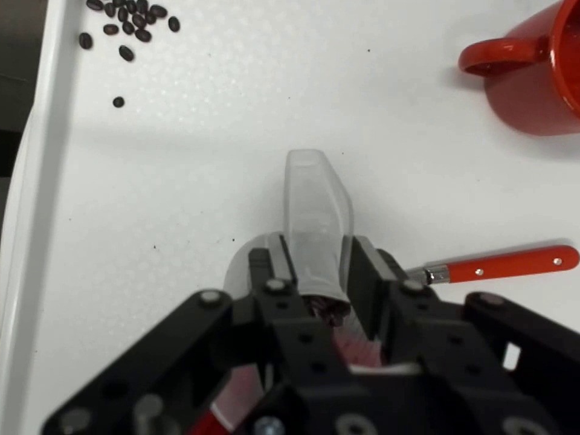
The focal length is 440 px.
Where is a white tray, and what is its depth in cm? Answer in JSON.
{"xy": [283, 74], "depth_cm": 32.1}
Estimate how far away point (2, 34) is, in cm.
109.6
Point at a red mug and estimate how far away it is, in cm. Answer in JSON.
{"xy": [548, 67], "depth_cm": 23.7}
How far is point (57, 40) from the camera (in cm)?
31.3
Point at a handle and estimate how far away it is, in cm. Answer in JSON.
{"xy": [554, 258], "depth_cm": 30.6}
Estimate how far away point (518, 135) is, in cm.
31.3
